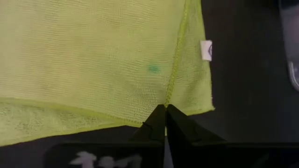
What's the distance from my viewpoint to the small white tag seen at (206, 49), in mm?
It's roughly 161 mm from the lens.

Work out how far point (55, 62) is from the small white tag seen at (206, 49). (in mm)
They're about 152 mm apart.

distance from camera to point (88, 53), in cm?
Maybe 14.5 cm.

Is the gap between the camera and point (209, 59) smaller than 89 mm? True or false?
false

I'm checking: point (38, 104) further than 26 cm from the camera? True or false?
false

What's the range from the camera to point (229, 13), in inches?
It's 6.4 in away.

